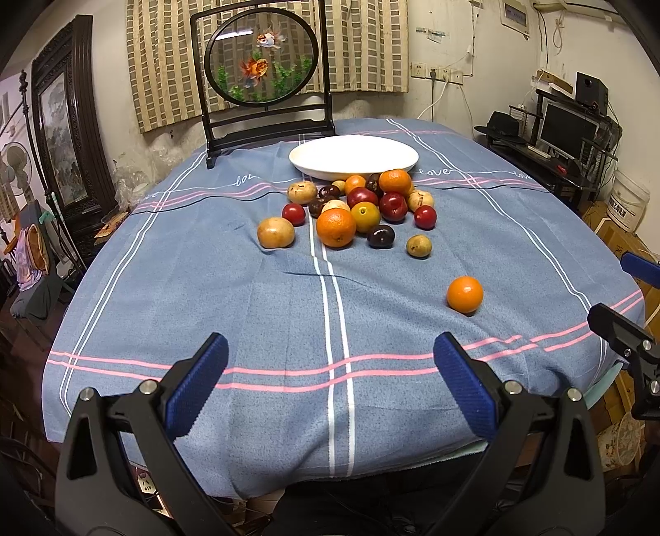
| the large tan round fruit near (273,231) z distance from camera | 11.4 in |
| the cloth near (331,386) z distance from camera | 6.2 in |
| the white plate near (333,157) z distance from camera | 20.6 in |
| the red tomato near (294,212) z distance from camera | 13.0 in |
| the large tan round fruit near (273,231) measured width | 1.8 in |
